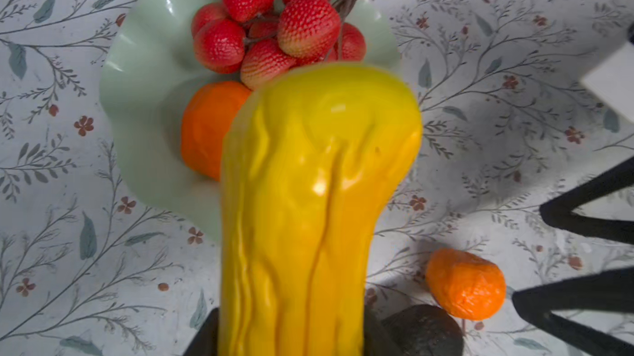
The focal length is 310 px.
Question: If this image were split down the middle into two tiles, which tile would lack the part of the mint-green fruit bowl at [153, 75], left or right?
Answer: Right.

Question: Which image direction, left or right, takes a centred tool toward the mint-green fruit bowl at [153, 75]?
Answer: Left.

